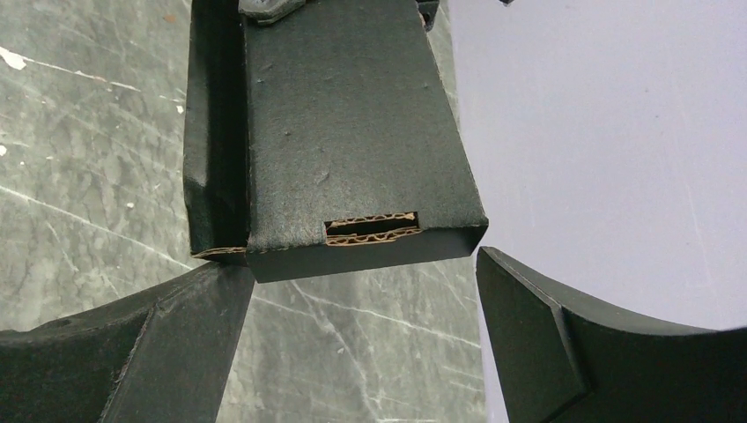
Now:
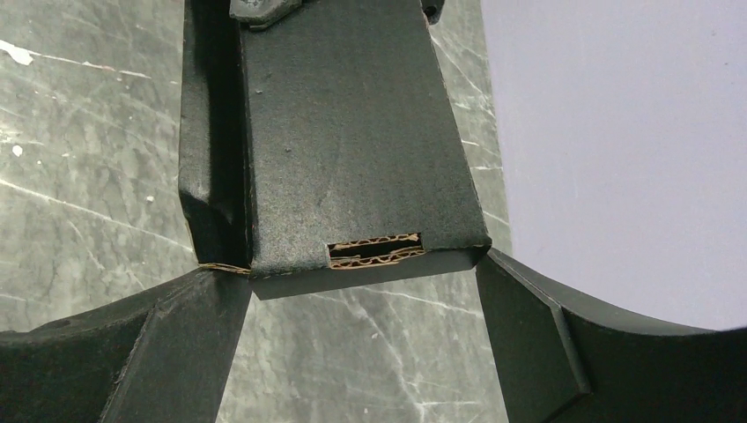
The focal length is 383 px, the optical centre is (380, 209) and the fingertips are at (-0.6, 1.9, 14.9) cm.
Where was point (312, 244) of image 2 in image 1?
[309, 221]
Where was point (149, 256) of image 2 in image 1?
[124, 260]
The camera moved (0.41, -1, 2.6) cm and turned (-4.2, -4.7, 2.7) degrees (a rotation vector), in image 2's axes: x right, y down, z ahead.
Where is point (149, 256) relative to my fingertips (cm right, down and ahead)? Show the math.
Match in image 1: (124, 260)
Lens distortion: small
Corrected for the turn = (124, 260) rotated by (4.2, 4.7, -2.7) degrees = (171, 240)
Parallax in x = 171 - 149 = 22 px
Pixels from centre = 171 - 380 = -209 px
Depth = (focal length * move right - pixels from centre * move ahead) / parallax = (383 * 0.41 - (-209) * 2.6) / 22 = (157.03 - (-543.4)) / 22 = 700.43 / 22 = 31.8 cm
Right of the camera: about -19.4 cm
Down from the camera: about 3.9 cm
From the fingertips = (right, down, depth) - fingertips = (-19.4, 3.9, 31.8) - (-0.6, 1.9, 14.9) = (-18.8, 2.0, 16.9) cm
Between the fingers? no
